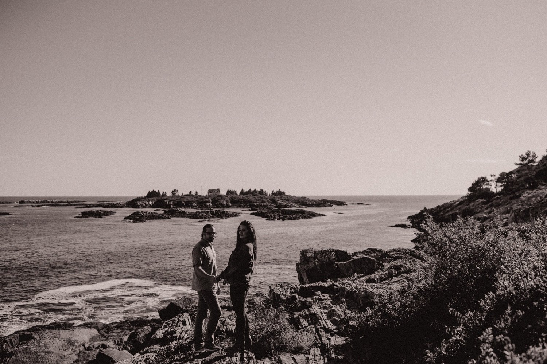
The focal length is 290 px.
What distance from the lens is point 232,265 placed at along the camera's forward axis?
18.3 ft

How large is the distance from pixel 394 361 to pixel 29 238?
39.1 metres

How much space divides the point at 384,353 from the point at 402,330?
612 millimetres

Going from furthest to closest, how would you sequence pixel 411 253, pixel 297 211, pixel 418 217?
pixel 297 211
pixel 418 217
pixel 411 253

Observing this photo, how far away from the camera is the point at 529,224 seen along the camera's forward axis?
684 centimetres

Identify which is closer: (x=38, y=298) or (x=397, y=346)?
(x=397, y=346)

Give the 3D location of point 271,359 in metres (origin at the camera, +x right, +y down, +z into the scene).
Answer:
(-0.05, 3.47, 5.57)

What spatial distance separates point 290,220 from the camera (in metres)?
56.9

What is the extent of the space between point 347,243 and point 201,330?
80.9 ft

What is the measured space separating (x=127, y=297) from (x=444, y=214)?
47.6 meters

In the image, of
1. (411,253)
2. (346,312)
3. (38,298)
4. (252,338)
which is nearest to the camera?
(252,338)

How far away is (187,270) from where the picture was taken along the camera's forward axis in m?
18.6

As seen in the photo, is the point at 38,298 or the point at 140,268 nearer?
the point at 38,298

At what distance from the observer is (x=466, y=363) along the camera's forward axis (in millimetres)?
3342

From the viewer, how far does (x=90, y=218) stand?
184ft

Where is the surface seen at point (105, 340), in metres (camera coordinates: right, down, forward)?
(-5.51, 5.18, 9.34)

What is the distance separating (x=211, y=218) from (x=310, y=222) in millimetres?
20947

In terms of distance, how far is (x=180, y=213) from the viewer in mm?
66875

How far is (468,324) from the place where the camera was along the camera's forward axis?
4016 mm

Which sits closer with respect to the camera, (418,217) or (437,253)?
(437,253)

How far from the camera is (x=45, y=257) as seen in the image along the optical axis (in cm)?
2181

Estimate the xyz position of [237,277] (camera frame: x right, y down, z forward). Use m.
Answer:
(-0.68, 1.84, 5.48)

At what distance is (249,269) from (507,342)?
12.7ft
